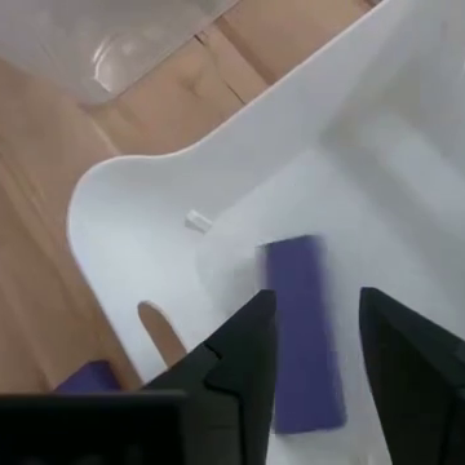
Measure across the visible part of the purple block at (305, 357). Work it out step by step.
Actual size ~ 7.7 cm
Opposite edges: (299, 236), (310, 430)
Size in pixels = sqrt((310 - 299)**2 + (430 - 236)**2) = 194 px
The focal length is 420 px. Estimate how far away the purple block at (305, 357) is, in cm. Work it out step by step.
Distance = focal length * actual size / size in pixels = 420 * 7.7 / 194 = 16.7 cm
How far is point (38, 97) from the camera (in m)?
0.242
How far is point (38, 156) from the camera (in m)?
0.233
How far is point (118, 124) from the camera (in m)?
0.228
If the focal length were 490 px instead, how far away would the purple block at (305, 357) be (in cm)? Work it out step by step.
Distance = focal length * actual size / size in pixels = 490 * 7.7 / 194 = 19.4 cm
